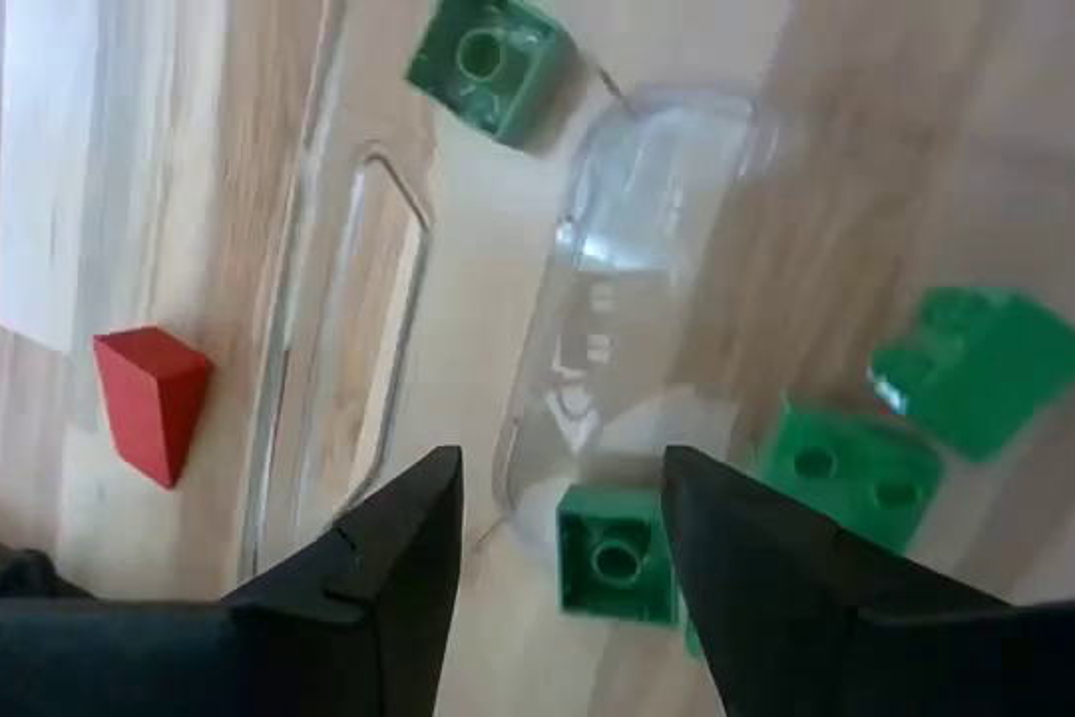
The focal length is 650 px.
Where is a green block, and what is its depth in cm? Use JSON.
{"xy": [990, 355], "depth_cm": 13.0}
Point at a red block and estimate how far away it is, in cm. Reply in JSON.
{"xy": [154, 369], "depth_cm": 22.0}
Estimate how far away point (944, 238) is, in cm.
15.9
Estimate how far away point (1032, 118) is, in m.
0.148
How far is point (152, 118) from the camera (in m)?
0.222
